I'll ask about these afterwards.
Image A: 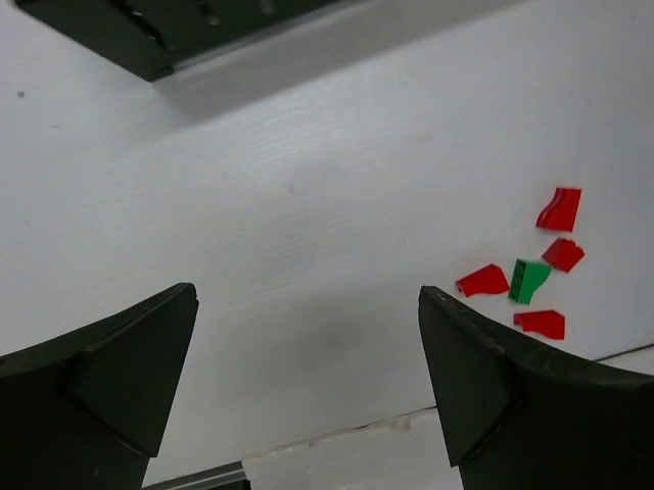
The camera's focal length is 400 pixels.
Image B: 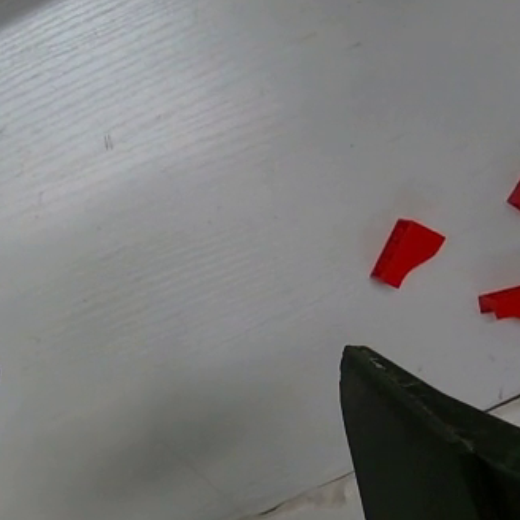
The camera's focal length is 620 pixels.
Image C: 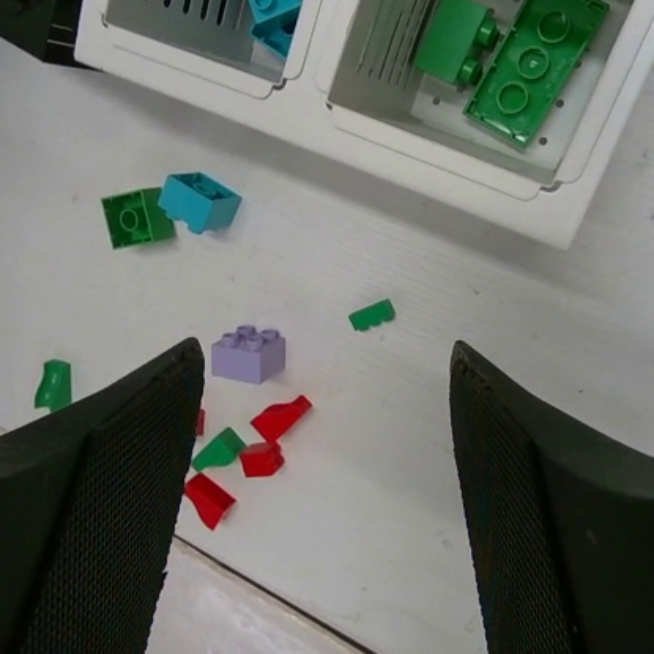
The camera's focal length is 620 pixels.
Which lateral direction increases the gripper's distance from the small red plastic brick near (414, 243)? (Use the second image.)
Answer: Left
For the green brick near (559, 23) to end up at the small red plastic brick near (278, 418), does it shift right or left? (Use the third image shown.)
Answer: Left
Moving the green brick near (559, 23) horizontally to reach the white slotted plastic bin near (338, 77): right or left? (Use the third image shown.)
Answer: Left
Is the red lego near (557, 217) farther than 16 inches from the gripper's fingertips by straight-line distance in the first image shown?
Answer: No
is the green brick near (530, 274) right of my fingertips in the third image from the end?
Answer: Yes
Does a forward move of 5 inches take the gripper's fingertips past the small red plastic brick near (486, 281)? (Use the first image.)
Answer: Yes
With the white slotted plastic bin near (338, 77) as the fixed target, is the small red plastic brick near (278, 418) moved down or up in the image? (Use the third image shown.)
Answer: Up
